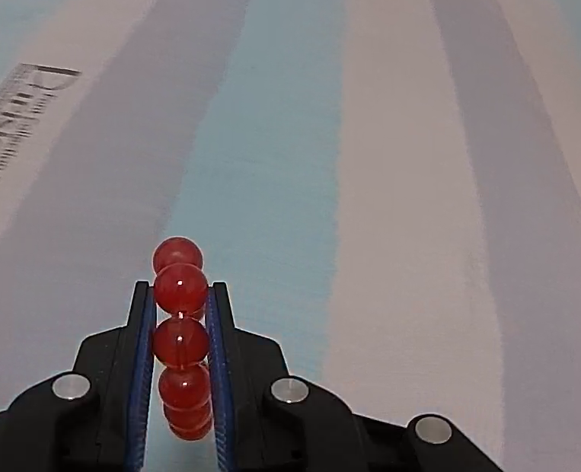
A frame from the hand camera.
Input: Nearer to camera: the point at <39, 67>, or the point at <40, 180>? Use a full sentence.
Output: Of the two, the point at <39, 67> and the point at <40, 180>, the one nearest the camera is the point at <40, 180>.
Input: Of the two, the point at <142, 243> and the point at <473, 141>, which is closest to the camera? Use a full sentence.
Output: Measured from the camera, the closer of the point at <142, 243> and the point at <473, 141> is the point at <142, 243>.
Input: depth of the point at <273, 183>
Use a full sentence.
Output: The point at <273, 183> appears at a camera distance of 437 mm.
Input: Range to the point at <420, 95>? Use a full sentence.
Output: In this image, the depth of the point at <420, 95> is roughly 542 mm.
Input: Where along the depth axis is the point at <20, 186>, counting from the camera? Use a full sentence.
Output: The distance between the lens and the point at <20, 186> is 402 mm.
Input: Please give distance of the point at <420, 95> from the point at <40, 180>. Use a full sentence.
Output: The point at <420, 95> and the point at <40, 180> sit about 442 mm from each other.
